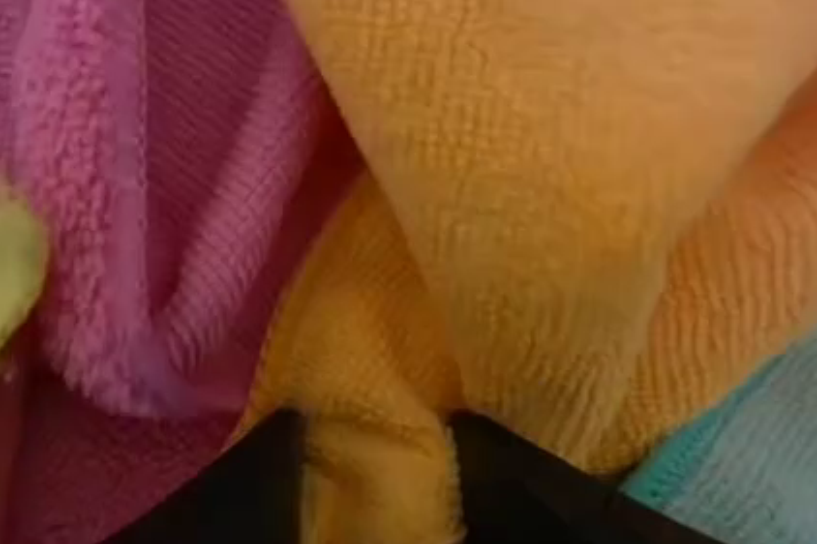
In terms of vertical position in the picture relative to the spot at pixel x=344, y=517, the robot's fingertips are further up.
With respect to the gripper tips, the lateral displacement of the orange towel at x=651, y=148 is 3 centimeters right.
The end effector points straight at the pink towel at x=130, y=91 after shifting 4 centimeters left and 6 centimeters up.
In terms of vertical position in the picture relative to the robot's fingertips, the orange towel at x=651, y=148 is further up.
